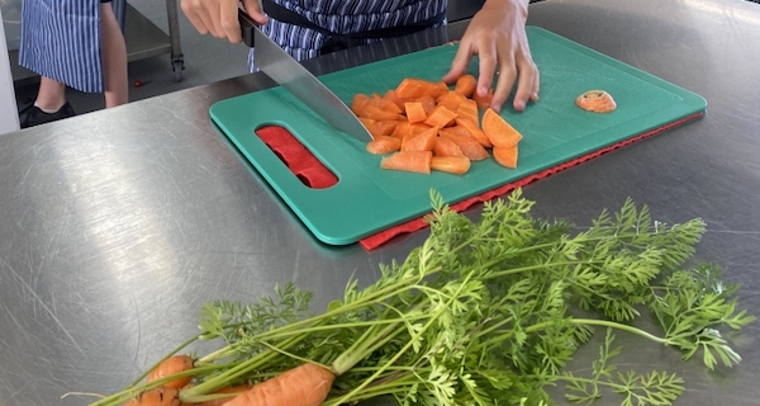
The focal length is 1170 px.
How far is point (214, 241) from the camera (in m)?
1.098
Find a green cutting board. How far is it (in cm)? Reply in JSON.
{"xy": [408, 190], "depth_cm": 115.6}
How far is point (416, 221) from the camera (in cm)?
112.9
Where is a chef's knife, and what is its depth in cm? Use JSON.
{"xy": [299, 80], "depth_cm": 125.2}
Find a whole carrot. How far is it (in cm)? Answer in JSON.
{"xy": [172, 369], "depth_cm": 90.8}
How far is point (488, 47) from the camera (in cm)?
132.3
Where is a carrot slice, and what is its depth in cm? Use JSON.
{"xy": [409, 161], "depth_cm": 118.3}
